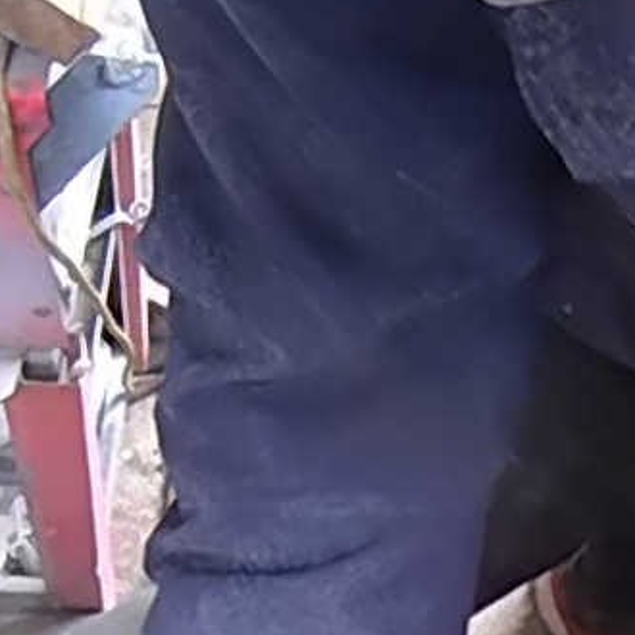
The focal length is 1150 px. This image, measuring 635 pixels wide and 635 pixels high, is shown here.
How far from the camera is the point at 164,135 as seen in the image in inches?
14.86

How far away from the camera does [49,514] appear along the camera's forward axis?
1.019 m

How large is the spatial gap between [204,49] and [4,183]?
16.44 inches

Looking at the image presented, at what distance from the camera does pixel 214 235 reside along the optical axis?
368 millimetres

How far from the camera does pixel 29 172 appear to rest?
0.677 metres

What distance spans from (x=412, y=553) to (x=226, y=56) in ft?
0.582

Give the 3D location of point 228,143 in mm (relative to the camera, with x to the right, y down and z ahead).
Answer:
(-25, -50, 324)

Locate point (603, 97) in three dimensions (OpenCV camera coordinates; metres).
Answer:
(0.058, -0.045, 0.237)

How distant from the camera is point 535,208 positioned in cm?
32.4

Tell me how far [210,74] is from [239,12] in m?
0.035

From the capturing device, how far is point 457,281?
0.340m

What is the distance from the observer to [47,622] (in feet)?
3.798

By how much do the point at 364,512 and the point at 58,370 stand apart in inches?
20.22

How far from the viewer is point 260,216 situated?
32.9 cm

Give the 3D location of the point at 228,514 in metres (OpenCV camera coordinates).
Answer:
(-0.029, 0.064, 0.381)

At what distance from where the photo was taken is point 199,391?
38.4 cm
